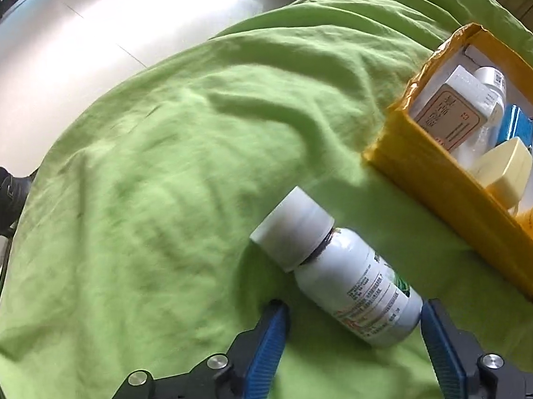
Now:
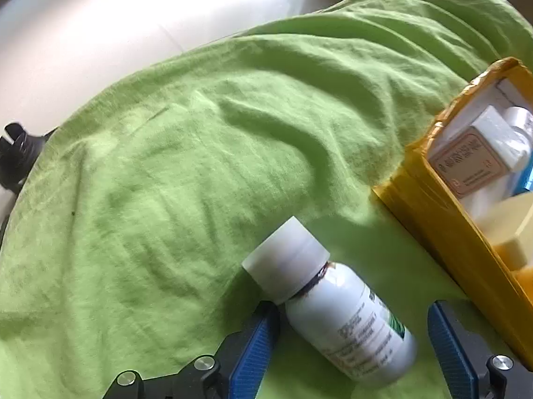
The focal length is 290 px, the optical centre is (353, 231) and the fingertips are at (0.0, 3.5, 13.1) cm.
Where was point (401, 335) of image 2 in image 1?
[406, 294]
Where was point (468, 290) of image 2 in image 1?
[469, 239]
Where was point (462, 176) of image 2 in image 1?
[444, 133]
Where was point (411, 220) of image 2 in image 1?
[403, 177]
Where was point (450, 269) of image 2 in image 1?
[449, 220]
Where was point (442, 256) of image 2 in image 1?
[439, 208]
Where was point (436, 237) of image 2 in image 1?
[430, 190]
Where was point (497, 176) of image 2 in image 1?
[476, 127]
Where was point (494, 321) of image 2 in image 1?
[500, 266]
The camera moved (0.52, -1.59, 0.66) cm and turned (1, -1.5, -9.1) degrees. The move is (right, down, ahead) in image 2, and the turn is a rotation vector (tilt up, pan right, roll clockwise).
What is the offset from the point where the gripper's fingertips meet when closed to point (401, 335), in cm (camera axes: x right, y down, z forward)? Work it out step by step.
In image 1: (406, 294)
Lens distortion: too large to triangulate
Estimated depth ~ 10.8 cm
Right of the camera ~ 1.9 cm
Down from the camera ~ 4.1 cm
From the fingertips = (right, down, depth) - fingertips = (1.9, 4.1, 10.8) - (0.0, 3.5, 13.1) = (1.9, 0.6, -2.3) cm
Between the fingers? yes
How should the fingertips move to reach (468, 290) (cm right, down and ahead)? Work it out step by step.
In image 1: (469, 239)
Lens distortion: too large to triangulate
Estimated depth ~ 14.7 cm
Right of the camera ~ 6.3 cm
Down from the camera ~ 3.2 cm
From the fingertips = (right, down, depth) - fingertips = (6.3, 3.2, 14.7) - (0.0, 3.5, 13.1) = (6.3, -0.3, 1.6) cm
Between the fingers? no
